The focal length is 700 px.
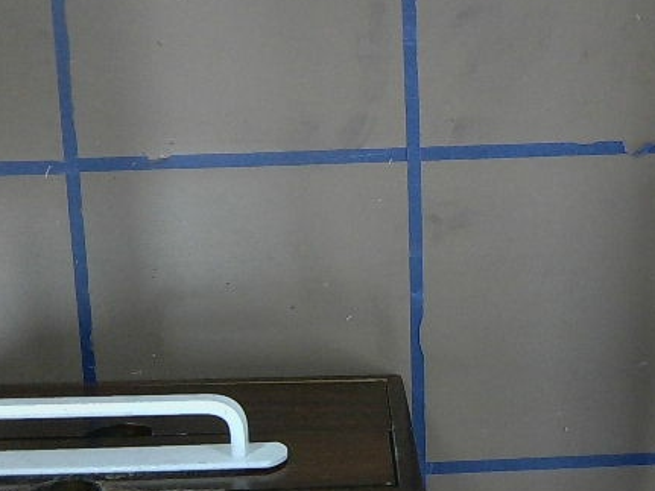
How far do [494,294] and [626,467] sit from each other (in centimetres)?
17.3

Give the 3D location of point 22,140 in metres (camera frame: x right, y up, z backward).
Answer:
(-0.215, 0.074, -0.520)

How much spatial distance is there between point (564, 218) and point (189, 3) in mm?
306

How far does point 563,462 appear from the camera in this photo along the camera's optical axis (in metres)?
0.522

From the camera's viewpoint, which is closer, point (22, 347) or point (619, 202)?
point (619, 202)

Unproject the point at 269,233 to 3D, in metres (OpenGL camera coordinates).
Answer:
(-0.041, 0.009, -0.517)

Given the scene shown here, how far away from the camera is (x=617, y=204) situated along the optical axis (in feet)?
1.637

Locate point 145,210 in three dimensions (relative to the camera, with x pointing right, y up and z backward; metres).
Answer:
(-0.130, 0.025, -0.520)

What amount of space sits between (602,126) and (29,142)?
40.9 cm

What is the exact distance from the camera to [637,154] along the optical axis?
19.45 inches

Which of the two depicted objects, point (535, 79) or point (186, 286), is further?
point (186, 286)

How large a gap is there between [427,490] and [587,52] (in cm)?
34.6

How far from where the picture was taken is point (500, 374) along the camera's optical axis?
0.518 meters

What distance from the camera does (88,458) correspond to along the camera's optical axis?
0.376 metres

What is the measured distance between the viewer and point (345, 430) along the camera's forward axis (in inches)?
16.28

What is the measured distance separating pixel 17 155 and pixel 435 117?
0.298 metres

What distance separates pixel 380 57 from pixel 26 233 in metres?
0.284

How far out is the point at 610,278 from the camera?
0.505m

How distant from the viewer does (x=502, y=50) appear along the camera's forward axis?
492mm

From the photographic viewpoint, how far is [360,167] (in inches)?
19.98
